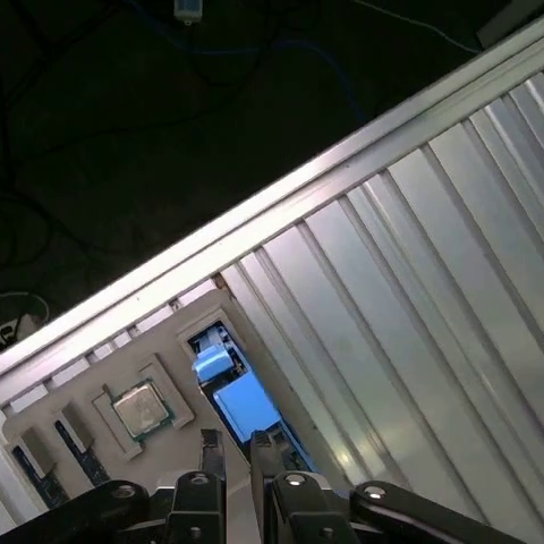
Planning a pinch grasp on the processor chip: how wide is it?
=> roughly 0.033 m
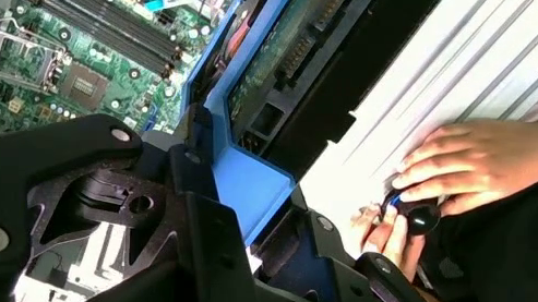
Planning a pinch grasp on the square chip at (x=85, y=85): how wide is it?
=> roughly 0.040 m
